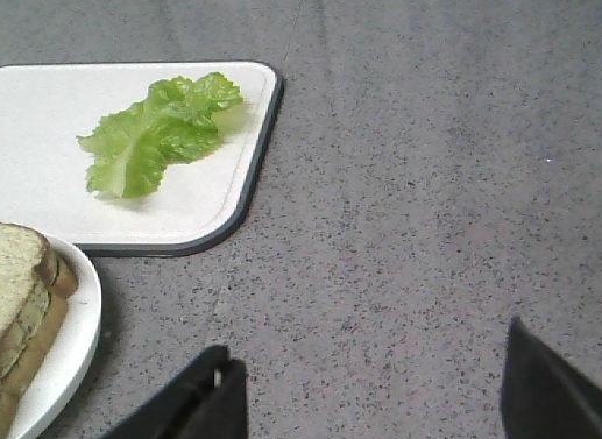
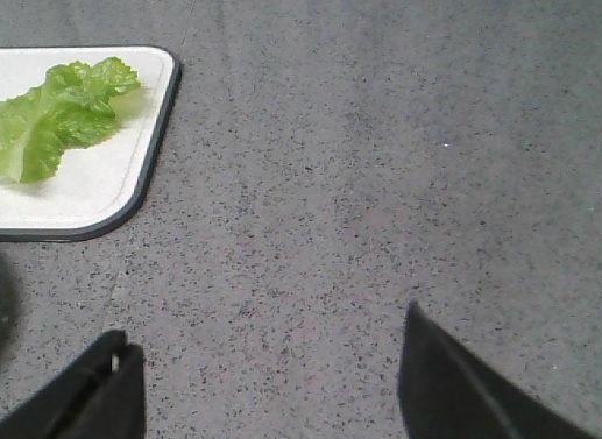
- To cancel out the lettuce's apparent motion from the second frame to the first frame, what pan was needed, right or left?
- Right
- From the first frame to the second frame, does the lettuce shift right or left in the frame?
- Left
